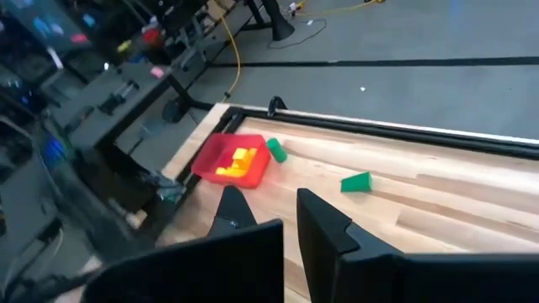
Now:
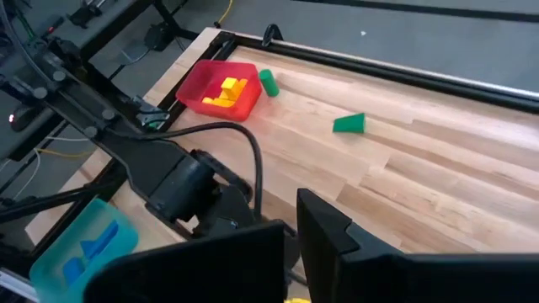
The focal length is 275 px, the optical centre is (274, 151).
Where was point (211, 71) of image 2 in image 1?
[223, 144]
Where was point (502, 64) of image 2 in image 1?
[502, 105]
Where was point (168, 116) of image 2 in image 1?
[184, 189]
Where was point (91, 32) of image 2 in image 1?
[114, 120]
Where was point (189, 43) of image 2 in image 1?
[201, 116]
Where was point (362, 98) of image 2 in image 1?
[365, 157]
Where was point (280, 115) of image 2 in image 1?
[290, 180]
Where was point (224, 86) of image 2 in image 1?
[235, 156]
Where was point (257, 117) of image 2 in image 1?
[268, 183]
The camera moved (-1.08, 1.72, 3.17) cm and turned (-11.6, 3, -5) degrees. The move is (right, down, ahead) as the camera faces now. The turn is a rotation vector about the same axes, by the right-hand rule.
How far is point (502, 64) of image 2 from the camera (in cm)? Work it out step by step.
In image 1: (502, 105)
Lens distortion: small
Corrected for the turn = (502, 105) rotated by (11.6, -3, 5) degrees = (494, 68)
Parallax in x = 494 − 502 = -8 px, too small to triangulate
Depth ≈ 140.4 cm
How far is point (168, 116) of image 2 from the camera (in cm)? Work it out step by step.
In image 1: (184, 189)
Lens distortion: small
Corrected for the turn = (184, 189) rotated by (11.6, -3, 5) degrees = (168, 125)
Parallax in y = 125 − 116 = 9 px, too small to triangulate
Depth ≈ 70.6 cm
